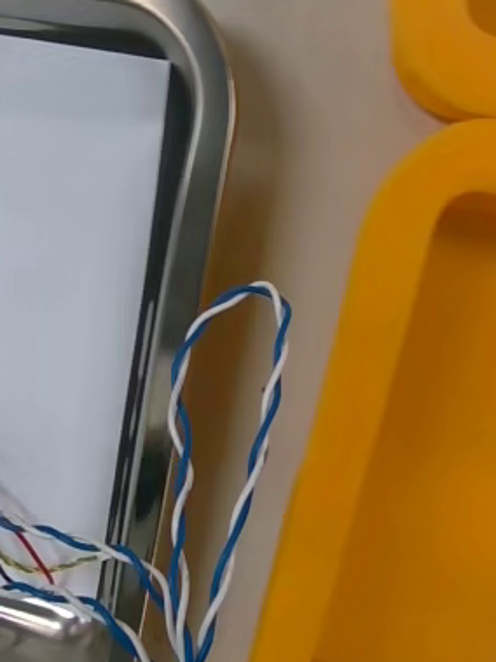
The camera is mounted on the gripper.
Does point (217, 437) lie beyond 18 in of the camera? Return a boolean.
false
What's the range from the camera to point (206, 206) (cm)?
about 20.1 cm
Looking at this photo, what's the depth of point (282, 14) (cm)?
about 22.1 cm
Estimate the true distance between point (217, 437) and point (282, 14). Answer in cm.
about 13.9 cm
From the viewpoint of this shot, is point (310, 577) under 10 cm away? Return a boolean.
false
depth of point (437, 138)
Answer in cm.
about 15.9 cm
